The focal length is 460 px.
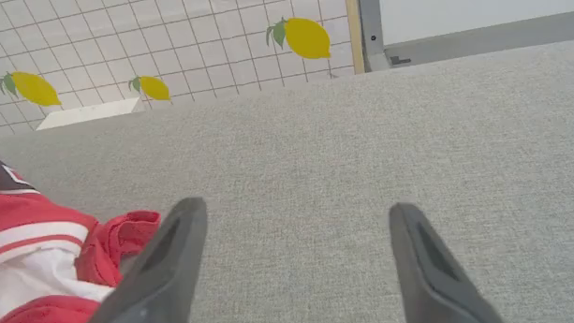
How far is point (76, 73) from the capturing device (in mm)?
962

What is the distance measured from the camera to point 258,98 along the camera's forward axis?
420 mm

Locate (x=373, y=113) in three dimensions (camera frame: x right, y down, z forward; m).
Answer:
(0.066, -0.036, 0.349)

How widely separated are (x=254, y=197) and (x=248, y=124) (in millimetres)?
96

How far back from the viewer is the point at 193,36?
902 mm

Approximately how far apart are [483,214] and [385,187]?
56 mm

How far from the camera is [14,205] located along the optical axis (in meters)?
0.228

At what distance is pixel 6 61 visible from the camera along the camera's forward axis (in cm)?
94.9

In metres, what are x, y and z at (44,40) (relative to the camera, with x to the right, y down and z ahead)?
(-0.484, -0.242, 0.919)

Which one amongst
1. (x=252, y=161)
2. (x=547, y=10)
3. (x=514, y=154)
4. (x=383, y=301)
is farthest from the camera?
(x=547, y=10)

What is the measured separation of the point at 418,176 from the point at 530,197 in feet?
0.199

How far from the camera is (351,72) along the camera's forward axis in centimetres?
93.7

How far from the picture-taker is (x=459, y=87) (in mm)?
359

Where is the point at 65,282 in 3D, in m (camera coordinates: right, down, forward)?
(-0.104, 0.057, 0.214)

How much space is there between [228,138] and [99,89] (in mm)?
729

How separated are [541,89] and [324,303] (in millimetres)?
236

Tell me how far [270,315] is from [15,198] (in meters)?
0.142

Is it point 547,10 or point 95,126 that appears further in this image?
point 547,10

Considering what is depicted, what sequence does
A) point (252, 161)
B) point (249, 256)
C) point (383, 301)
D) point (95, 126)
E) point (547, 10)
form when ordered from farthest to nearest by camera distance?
point (547, 10), point (95, 126), point (252, 161), point (249, 256), point (383, 301)

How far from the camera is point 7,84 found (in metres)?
0.987

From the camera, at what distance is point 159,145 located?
371 millimetres

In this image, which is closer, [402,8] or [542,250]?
[542,250]

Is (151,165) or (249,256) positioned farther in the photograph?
(151,165)
